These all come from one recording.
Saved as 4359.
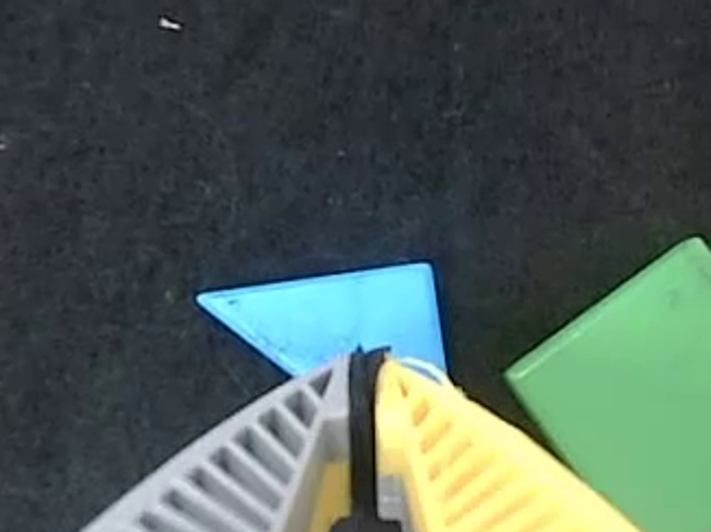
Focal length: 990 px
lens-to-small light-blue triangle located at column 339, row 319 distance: 6 inches
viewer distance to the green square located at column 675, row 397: 5 inches
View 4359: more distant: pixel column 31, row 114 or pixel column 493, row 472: Pixel column 31, row 114
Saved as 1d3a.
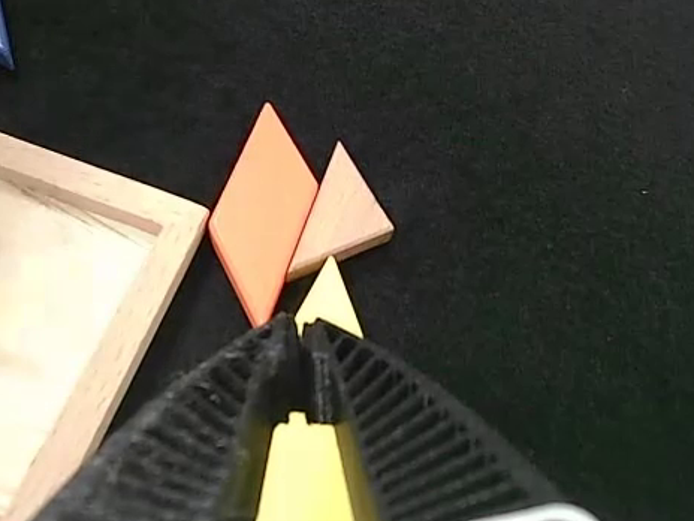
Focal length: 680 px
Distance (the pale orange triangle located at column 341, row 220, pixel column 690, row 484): 5 inches
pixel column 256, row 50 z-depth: 9 inches
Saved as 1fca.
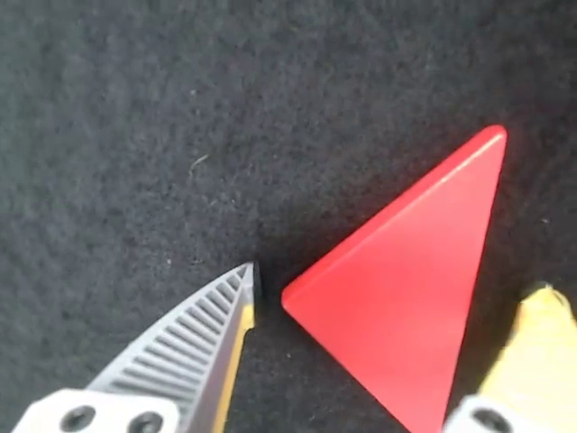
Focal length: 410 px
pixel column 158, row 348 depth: 4 inches
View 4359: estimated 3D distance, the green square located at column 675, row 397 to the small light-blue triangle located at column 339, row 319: 2 inches
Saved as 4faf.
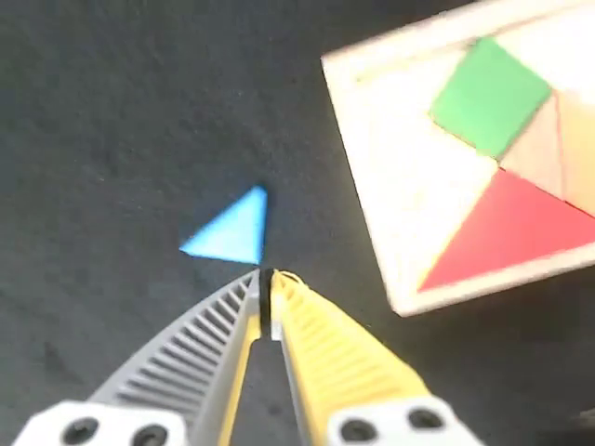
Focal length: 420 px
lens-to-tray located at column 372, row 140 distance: 7 inches
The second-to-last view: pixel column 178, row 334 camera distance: 4 inches
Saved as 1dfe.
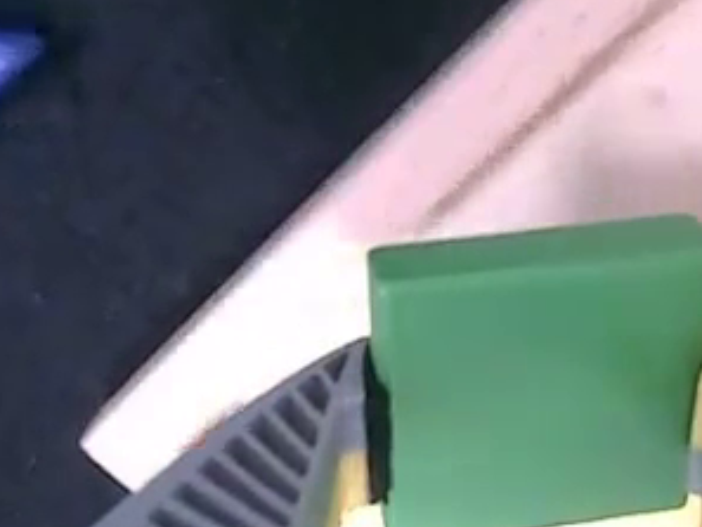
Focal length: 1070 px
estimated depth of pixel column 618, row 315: 4 inches
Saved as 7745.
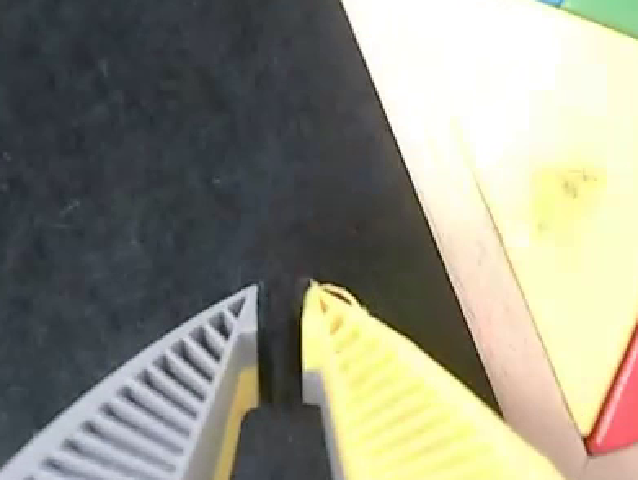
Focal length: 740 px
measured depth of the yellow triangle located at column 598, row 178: 5 inches
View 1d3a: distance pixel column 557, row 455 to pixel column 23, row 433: 5 inches
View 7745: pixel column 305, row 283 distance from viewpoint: 6 inches
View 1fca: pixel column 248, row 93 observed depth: 4 inches
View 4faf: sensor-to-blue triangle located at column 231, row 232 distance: 8 inches
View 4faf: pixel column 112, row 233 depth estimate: 8 inches
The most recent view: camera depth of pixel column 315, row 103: 6 inches
